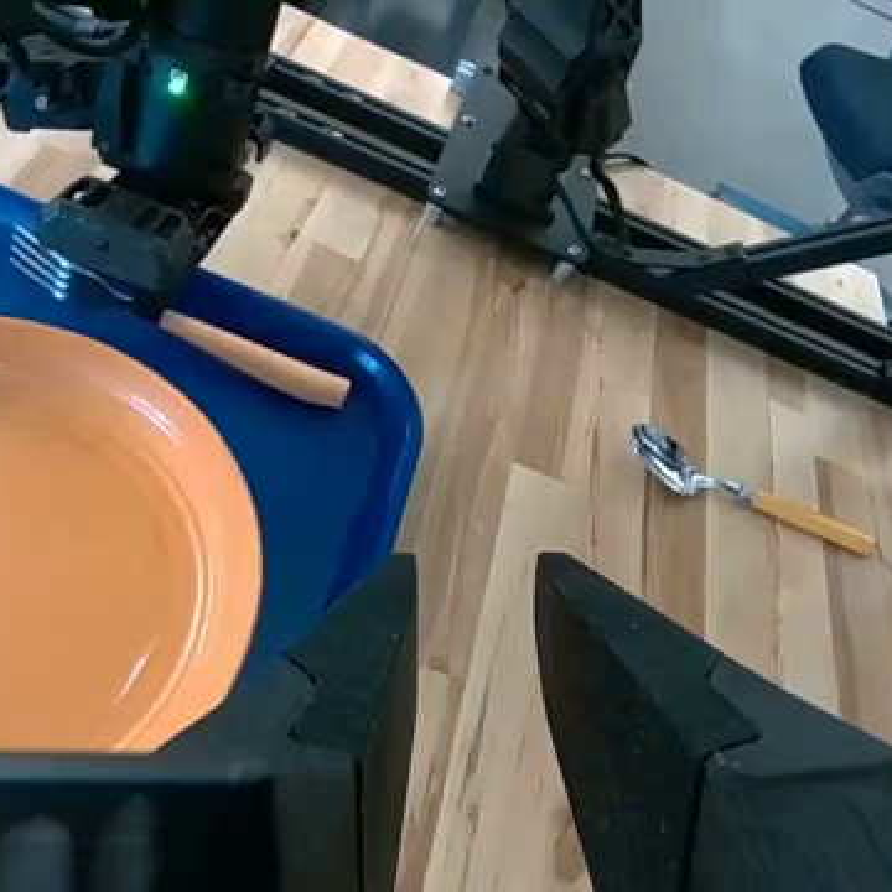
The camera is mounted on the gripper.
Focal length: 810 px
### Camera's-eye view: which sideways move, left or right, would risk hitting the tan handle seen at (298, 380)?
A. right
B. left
B

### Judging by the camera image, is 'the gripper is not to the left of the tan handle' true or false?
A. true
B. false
A

